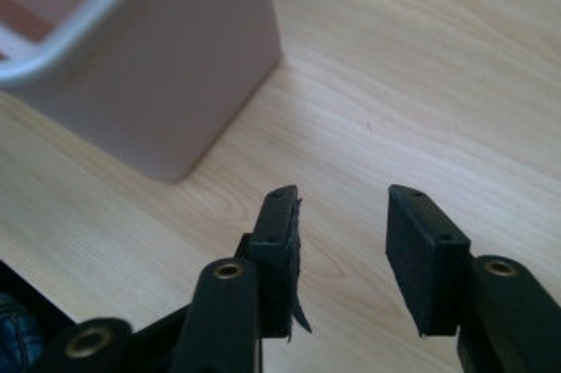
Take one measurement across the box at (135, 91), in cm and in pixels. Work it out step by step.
Physical size ≈ 14.9 cm
Opposite edges: (5, 91), (254, 91)
Size in the image = 254 - 5 = 249 px
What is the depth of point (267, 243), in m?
0.074
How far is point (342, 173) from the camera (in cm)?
24.3
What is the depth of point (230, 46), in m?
0.215
